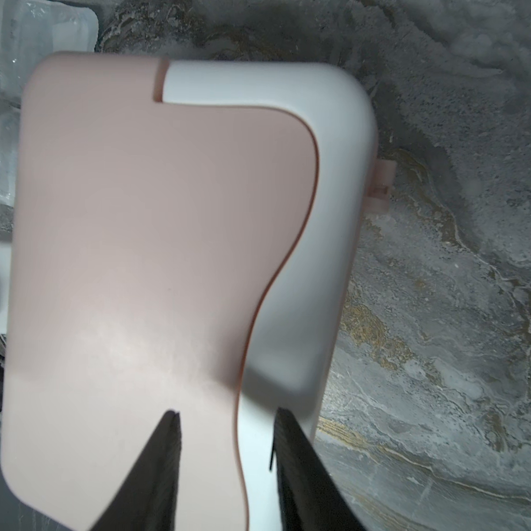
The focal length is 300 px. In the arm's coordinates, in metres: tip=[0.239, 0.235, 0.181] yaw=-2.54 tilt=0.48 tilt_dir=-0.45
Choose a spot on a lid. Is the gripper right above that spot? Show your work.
Lid: at (140, 231)
Spot straight below the gripper: (246, 396)
Gap right in the image ~ -0.043 m
Gap up in the image ~ 0.060 m
Image right, in the arm's axes = (cos(yaw), sin(yaw)) = (cos(-2.54), sin(-2.54)) = (-0.824, -0.566)
Image up, in the arm's axes = (-sin(yaw), cos(yaw)) = (0.566, -0.824)
Move = gap right * image right + gap up * image up = -0.043 * (-0.824, -0.566) + 0.060 * (0.566, -0.824) = (0.069, -0.025) m
Goal = tip + move = (0.239, 0.235) + (0.069, -0.025) = (0.308, 0.210) m
Distance to move = sqrt(0.069**2 + (-0.025)**2) = 0.073 m
Lined up (within 0.02 m)? 0.073 >= 0.02, so no
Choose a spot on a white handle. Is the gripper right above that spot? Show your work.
White handle: at (333, 184)
Spot straight below the gripper: (246, 396)
Gap right in the image ~ 0.029 m
Gap up in the image ~ 0.074 m
Image right, in the arm's axes = (cos(yaw), sin(yaw)) = (cos(-2.54), sin(-2.54)) = (-0.824, -0.566)
Image up, in the arm's axes = (-sin(yaw), cos(yaw)) = (0.566, -0.824)
Move = gap right * image right + gap up * image up = 0.029 * (-0.824, -0.566) + 0.074 * (0.566, -0.824) = (0.018, -0.077) m
Goal = tip + move = (0.239, 0.235) + (0.018, -0.077) = (0.257, 0.158) m
Distance to move = sqrt(0.018**2 + (-0.077)**2) = 0.079 m
Lined up (within 0.02 m)? 0.079 >= 0.02, so no
